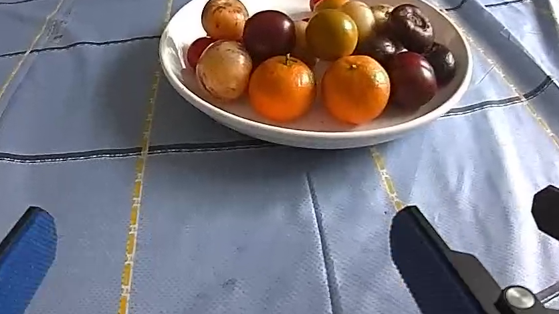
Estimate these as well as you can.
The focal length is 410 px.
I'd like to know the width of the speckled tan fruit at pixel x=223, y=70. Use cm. 3.8 cm
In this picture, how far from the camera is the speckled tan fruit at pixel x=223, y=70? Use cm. 28.6 cm
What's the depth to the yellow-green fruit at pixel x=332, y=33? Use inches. 11.0 in
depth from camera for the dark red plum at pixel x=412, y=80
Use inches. 10.5 in
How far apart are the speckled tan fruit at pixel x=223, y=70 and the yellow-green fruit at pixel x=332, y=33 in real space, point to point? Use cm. 8.1 cm
